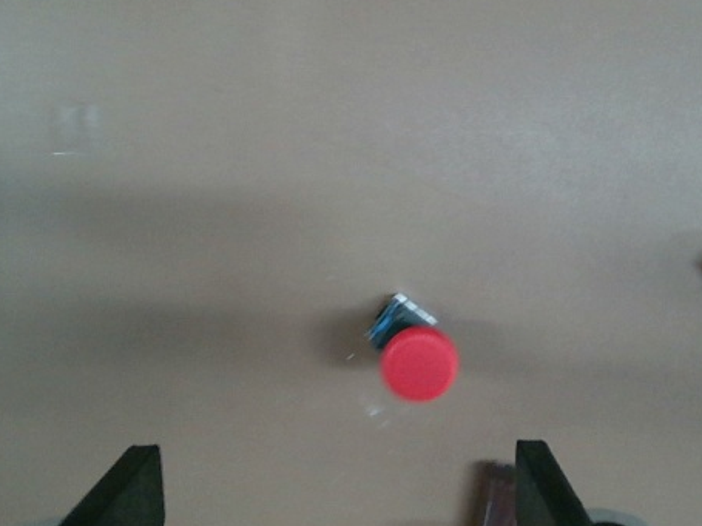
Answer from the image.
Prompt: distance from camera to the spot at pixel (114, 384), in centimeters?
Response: Around 38.3 centimeters.

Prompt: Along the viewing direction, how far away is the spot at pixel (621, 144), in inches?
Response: Looks like 14.3 inches.

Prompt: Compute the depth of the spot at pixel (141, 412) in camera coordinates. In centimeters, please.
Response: Depth: 38.7 centimeters.

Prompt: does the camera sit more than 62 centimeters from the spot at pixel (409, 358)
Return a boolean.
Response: false

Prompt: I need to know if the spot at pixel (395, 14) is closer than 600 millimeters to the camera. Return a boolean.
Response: true

